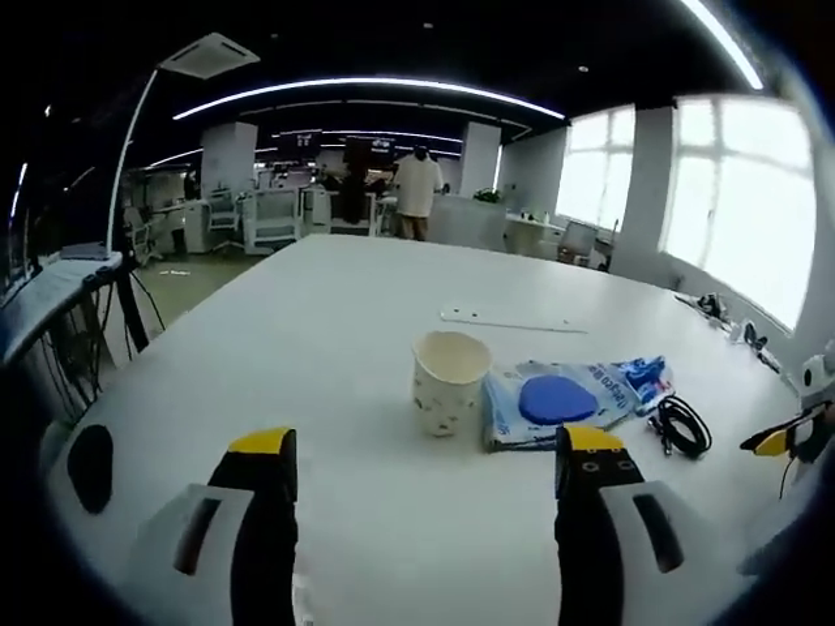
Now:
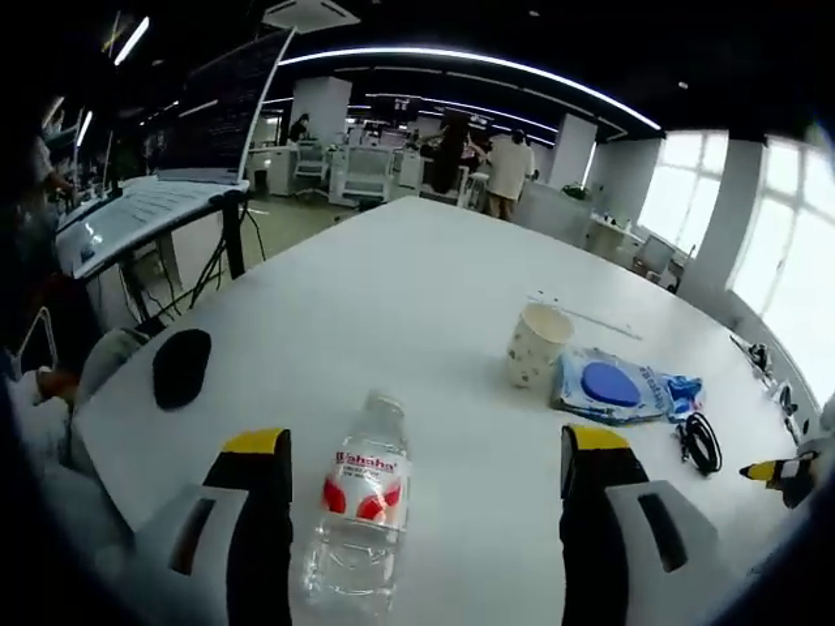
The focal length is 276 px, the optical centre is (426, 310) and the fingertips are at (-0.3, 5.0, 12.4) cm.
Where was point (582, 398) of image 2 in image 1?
[524, 428]
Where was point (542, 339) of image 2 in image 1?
[447, 384]
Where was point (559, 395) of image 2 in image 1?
[491, 435]
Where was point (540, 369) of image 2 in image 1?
[458, 414]
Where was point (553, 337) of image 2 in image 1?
[462, 376]
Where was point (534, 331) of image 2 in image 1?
[435, 377]
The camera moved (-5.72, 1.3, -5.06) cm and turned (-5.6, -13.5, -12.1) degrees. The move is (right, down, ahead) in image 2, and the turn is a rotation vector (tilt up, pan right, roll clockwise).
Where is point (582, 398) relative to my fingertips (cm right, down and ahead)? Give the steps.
Same point in image 1: (524, 428)
Lens distortion: noticeable, but triangulation still works here
With the camera's turn undone = (524, 428) rotated by (5.6, 13.5, 12.1) degrees = (571, 434)
Parallax in y = 434 - 398 = 36 px
Pixels from centre = 434 - 310 = 124 px
Depth = (focal length * move down - pixels from centre * move ahead) / parallax = (276 * 1.3 - 124 * (-5.06)) / 36 = (358.8 - (-627.44)) / 36 = 986.24 / 36 = 27.4 cm
Right of the camera ~ 18.2 cm
Down from the camera ~ 10.3 cm
From the fingertips = (right, down, depth) - fingertips = (18.2, 10.3, 27.4) - (-0.3, 5.0, 12.4) = (18.5, 5.3, 15.0) cm
Between the fingers? no
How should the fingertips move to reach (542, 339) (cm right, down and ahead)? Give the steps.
Same point in image 1: (447, 384)
Lens distortion: too large to triangulate
Estimated depth ~ 24.1 cm
Right of the camera ~ 10.8 cm
Down from the camera ~ 2.8 cm
From the fingertips = (right, down, depth) - fingertips = (10.8, 2.8, 24.1) - (-0.3, 5.0, 12.4) = (11.1, -2.2, 11.7) cm
Between the fingers? no
